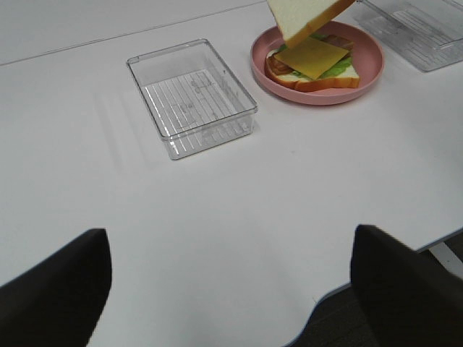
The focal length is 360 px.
Prompt: vertical offset of the crust at [319, 23] from the tool axis in the gripper's own frame? A rough figure will do.
Response: 3 inches up

Prompt: Horizontal alignment with the crust at [319, 23] requires moving which way, left or right?
Response: right

Prompt: What's the remaining forward stroke to the crust at [319, 23]? A rough figure will do.
Response: 17 inches

